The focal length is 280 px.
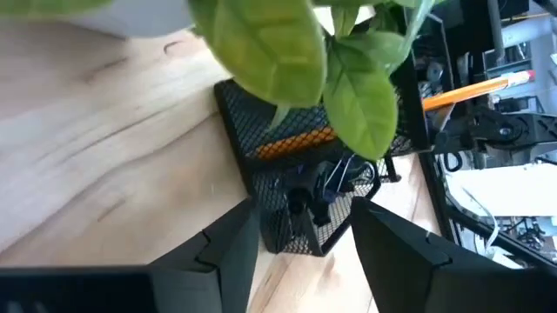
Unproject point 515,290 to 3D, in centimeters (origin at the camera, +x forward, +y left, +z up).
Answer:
(4.0, -3.4, -1.9)

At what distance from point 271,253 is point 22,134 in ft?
0.429

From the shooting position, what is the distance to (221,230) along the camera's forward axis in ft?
0.245

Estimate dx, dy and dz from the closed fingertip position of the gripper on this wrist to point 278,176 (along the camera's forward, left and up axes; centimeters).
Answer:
(5.6, 1.2, 0.9)

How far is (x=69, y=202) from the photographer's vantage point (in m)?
0.097

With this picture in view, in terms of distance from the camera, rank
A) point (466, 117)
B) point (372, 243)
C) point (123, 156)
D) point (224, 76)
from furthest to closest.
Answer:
point (466, 117) > point (224, 76) > point (123, 156) > point (372, 243)

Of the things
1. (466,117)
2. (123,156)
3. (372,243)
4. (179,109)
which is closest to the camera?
(372,243)

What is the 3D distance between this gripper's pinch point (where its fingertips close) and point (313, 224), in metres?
0.063

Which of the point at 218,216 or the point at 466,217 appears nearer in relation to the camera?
the point at 218,216

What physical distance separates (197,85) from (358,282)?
21.6 cm

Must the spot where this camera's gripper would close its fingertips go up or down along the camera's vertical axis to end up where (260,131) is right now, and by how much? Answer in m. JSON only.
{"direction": "up", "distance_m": 0.035}

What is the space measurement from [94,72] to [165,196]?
0.057 metres

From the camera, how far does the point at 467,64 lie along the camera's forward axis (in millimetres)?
773

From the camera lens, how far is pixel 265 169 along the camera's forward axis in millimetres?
163

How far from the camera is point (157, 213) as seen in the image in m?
0.121

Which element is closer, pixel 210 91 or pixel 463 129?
pixel 210 91

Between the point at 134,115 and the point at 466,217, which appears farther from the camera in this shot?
the point at 466,217

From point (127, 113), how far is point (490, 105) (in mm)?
494

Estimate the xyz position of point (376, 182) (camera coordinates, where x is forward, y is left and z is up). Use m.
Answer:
(0.212, -0.072, -0.017)

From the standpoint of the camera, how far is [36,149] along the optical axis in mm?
92

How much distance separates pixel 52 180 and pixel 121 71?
0.050m

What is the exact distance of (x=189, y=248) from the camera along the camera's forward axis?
0.065 metres

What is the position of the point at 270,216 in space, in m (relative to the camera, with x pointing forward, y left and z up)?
(0.168, 0.006, -0.034)

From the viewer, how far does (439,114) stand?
0.173 m

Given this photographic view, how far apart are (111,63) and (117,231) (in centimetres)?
6.8

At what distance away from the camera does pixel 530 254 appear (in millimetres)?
468

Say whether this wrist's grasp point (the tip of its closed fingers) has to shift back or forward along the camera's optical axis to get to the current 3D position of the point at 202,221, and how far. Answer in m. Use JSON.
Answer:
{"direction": "forward", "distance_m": 0.028}
